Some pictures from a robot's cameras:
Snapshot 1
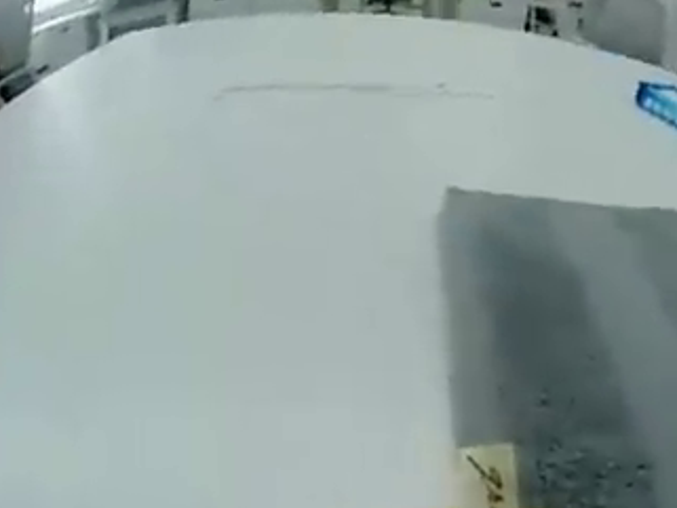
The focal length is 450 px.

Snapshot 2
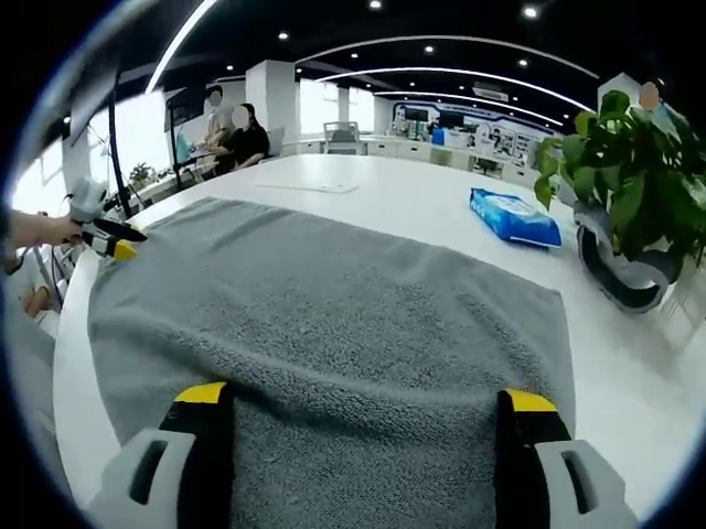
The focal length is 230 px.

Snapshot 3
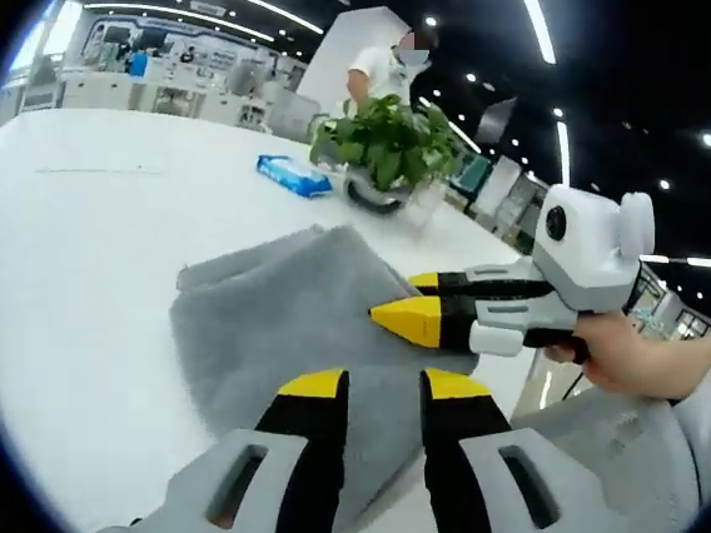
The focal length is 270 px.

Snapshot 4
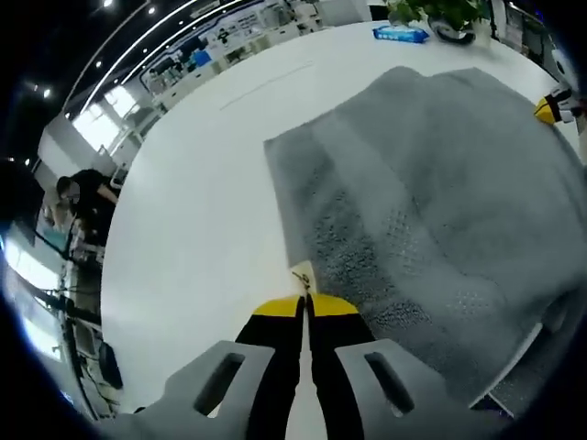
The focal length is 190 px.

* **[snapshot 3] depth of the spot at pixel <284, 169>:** 54 cm
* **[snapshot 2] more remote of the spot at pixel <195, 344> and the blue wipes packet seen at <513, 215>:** The blue wipes packet seen at <513, 215>
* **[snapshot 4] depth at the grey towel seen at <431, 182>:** 11 cm
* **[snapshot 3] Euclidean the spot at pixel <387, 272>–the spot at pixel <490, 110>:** 221 cm
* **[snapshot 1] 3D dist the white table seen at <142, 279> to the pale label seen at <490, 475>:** 17 cm
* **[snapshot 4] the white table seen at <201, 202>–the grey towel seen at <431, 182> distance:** 24 cm
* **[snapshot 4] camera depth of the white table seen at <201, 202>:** 22 cm
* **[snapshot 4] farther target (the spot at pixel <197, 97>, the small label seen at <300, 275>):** The spot at pixel <197, 97>
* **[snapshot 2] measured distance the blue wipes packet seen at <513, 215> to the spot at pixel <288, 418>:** 33 cm
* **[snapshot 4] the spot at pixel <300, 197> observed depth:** 17 cm
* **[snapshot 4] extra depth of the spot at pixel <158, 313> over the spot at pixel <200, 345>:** 3 cm
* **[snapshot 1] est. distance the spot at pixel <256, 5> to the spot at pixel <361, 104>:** 233 cm
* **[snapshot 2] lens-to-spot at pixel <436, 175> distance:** 61 cm
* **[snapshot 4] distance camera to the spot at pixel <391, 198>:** 13 cm
